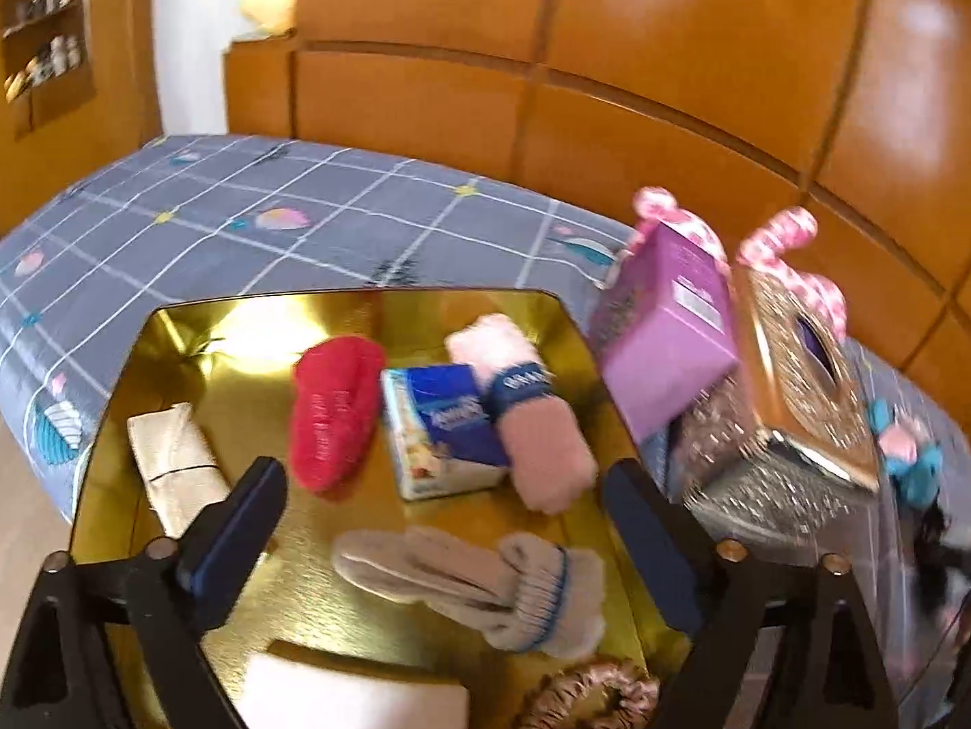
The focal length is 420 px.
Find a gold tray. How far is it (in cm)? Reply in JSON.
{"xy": [227, 355], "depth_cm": 26.7}
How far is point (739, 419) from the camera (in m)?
0.17
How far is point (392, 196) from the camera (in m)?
0.46
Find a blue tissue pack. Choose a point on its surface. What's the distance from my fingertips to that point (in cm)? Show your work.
Where the fingertips would meet: pixel (443, 449), depth ≈ 13.1 cm
Blue tissue pack: pixel (442, 438), depth ≈ 20.4 cm
Ahead = object depth - fingertip depth = 20.4 - 13.1 = 7.3 cm
Right of the fingertips ≈ -0.1 cm
Down from the fingertips ≈ 1.4 cm
Total distance = sqrt(ahead^2 + right^2 + down^2) = sqrt(7.3^2 + (-0.1)^2 + 1.4^2) = 7.4 cm
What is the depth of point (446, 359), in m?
0.28
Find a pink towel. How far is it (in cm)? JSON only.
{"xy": [545, 445], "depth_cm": 20.1}
